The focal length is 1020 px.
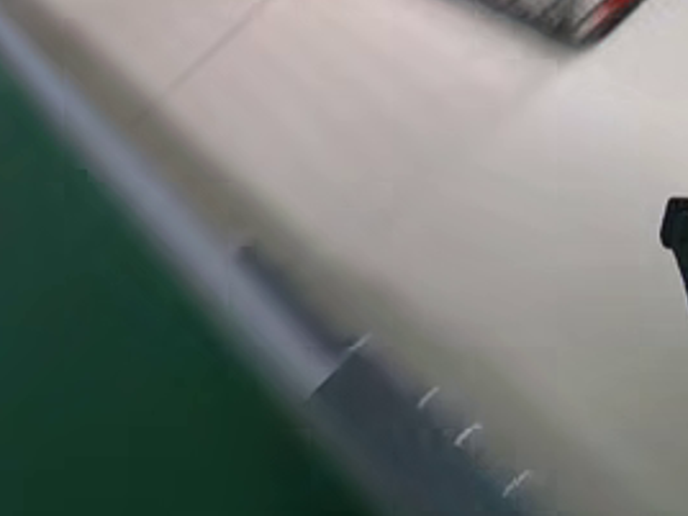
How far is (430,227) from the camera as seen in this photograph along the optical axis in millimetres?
272

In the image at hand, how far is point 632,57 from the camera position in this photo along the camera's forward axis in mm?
269

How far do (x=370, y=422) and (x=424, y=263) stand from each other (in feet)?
0.35

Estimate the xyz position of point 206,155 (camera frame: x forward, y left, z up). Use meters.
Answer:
(0.327, 0.045, 0.034)

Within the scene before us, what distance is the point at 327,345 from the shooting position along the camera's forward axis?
0.587 ft

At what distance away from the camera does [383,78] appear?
0.31 meters

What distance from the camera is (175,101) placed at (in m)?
0.35

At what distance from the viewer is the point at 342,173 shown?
0.30 meters

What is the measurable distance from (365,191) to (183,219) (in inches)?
3.45

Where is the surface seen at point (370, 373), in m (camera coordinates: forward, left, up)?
(0.172, -0.004, -0.019)

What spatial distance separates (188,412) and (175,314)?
22 mm

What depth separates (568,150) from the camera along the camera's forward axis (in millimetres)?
263

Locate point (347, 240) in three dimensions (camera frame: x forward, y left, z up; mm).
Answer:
(282, -1, 5)

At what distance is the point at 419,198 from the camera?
0.28 metres

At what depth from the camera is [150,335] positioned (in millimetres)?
195
